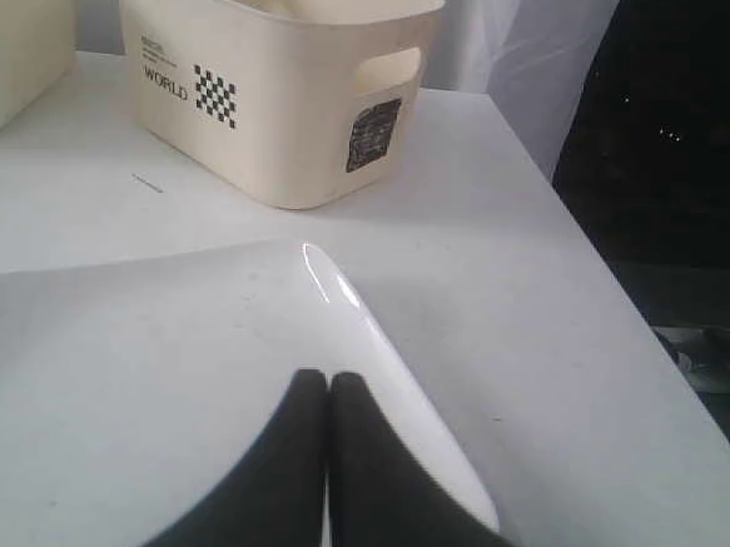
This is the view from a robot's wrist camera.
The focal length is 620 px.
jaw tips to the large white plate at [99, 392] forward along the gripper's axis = 6.6 inches
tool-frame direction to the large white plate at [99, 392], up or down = Down
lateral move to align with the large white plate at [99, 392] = Left by 4.4 inches
